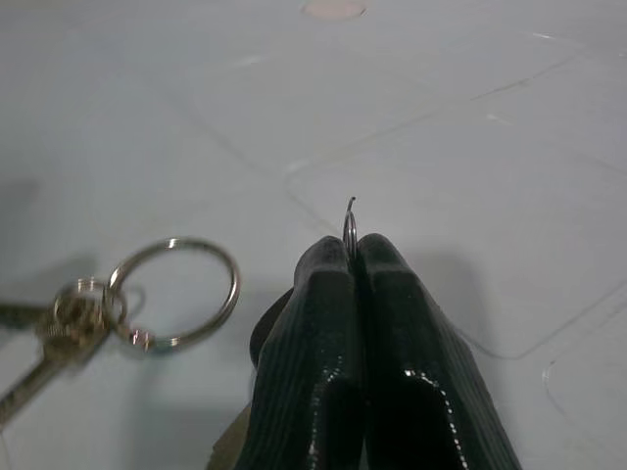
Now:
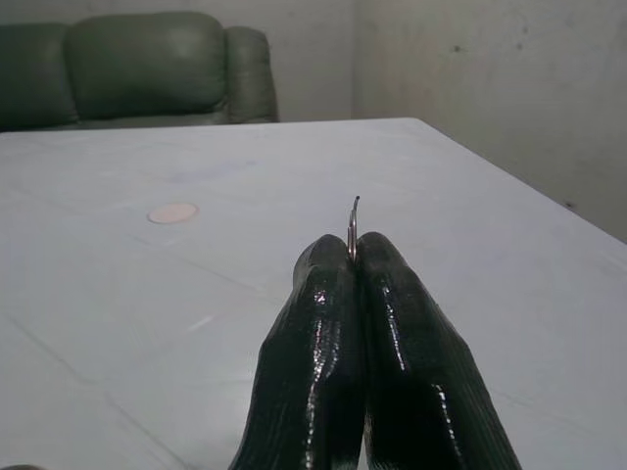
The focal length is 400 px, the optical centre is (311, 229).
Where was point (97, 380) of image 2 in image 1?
[275, 176]
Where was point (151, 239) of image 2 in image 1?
[312, 35]
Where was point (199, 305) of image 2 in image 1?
[390, 113]
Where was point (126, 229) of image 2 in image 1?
[280, 22]
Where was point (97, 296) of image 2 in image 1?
[259, 86]
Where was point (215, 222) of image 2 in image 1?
[390, 25]
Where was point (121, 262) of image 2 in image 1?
[281, 56]
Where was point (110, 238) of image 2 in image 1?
[262, 29]
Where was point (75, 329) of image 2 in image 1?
[240, 117]
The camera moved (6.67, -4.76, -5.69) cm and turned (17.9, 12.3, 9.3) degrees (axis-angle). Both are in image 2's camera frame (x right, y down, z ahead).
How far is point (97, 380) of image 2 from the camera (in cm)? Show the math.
Match in image 1: (275, 176)
Lens distortion: small
With the camera's turn undone = (275, 176) rotated by (-17.9, -12.3, -9.3) degrees = (186, 317)
Shift in x = 186 − 97 = 89 px
Pixels from centre = 186 − 311 = -125 px
Depth = (focal length × move right − pixels from centre × move ahead) / shift = (400 × 6.67 − (-125) × (-5.69)) / 89 = (2668 − 711.25) / 89 = 1956.75 / 89 = 22.0 cm
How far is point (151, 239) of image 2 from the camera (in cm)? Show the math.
Match in image 1: (312, 35)
Lens distortion: small
With the camera's turn undone = (312, 35) rotated by (-17.9, -12.3, -9.3) degrees = (209, 179)
Shift in y = 179 − 239 = -60 px
Pixels from centre = 179 − 229 = -50 px
Depth = (focal length × move down − pixels from centre × move ahead) / shift = (400 × (-4.76) − (-50) × (-5.69)) / (-60) = (-1904 − 284.5) / (-60) = -2188.5 / (-60) = 36.5 cm
